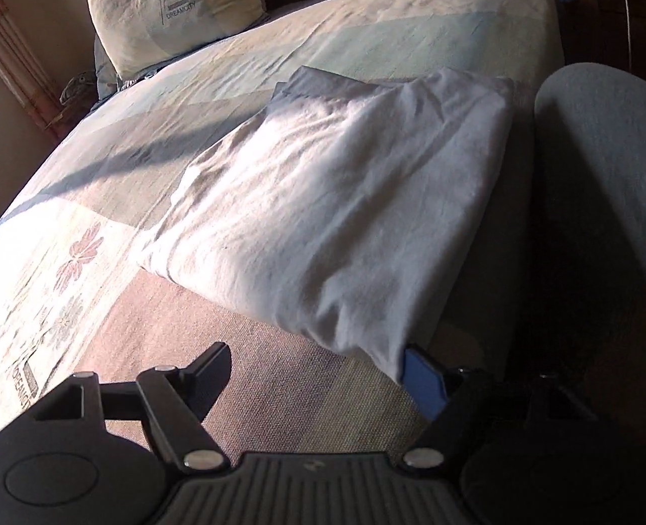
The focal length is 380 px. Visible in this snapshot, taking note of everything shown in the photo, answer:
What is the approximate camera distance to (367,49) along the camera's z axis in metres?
0.415

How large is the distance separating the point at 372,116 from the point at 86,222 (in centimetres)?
42.8

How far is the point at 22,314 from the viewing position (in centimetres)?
39.9

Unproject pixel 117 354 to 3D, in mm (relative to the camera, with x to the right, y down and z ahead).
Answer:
(-165, 74, 262)

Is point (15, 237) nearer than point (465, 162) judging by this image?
No

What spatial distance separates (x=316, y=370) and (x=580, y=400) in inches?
5.19

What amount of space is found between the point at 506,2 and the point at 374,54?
22.0 centimetres

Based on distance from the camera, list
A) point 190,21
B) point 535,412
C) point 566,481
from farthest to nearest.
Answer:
1. point 190,21
2. point 535,412
3. point 566,481

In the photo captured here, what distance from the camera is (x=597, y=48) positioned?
1.356 feet

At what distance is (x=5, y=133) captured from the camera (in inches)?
63.15

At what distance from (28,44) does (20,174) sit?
86.6cm

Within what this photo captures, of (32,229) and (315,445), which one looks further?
(32,229)

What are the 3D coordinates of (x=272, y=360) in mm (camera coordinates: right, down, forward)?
(-28, 54, 201)

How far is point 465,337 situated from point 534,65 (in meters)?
0.287

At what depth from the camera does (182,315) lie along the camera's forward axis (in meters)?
0.254

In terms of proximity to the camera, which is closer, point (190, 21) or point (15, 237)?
point (15, 237)

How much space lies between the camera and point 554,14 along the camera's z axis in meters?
0.350

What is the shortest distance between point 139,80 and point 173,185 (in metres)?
0.981

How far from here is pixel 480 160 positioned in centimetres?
21.0

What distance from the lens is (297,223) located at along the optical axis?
23.6 cm

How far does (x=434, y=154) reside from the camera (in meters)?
0.229

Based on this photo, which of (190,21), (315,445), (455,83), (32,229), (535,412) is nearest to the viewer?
(535,412)

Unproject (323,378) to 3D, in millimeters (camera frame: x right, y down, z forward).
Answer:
(0, 58, 183)
